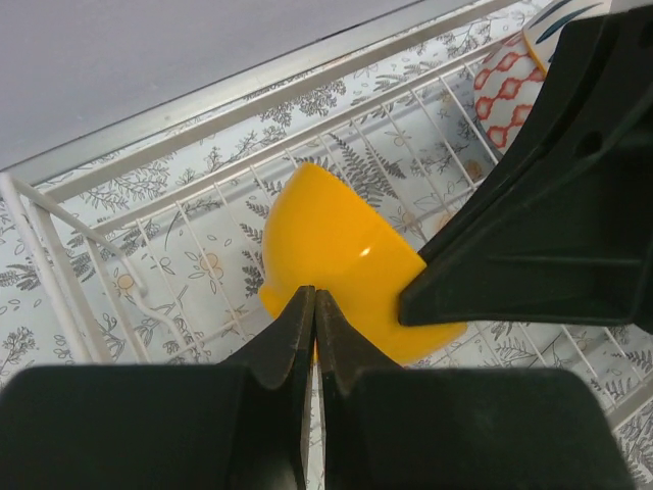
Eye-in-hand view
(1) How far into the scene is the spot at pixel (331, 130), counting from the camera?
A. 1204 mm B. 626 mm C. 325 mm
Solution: C. 325 mm
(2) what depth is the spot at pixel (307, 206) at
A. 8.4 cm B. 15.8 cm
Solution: B. 15.8 cm
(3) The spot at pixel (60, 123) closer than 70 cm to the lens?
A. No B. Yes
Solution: B. Yes
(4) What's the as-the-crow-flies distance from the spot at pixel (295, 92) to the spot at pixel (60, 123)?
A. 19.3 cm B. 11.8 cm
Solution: A. 19.3 cm
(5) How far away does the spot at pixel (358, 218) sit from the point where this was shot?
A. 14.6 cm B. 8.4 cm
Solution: A. 14.6 cm
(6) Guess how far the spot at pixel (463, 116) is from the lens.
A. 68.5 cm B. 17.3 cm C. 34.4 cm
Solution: C. 34.4 cm
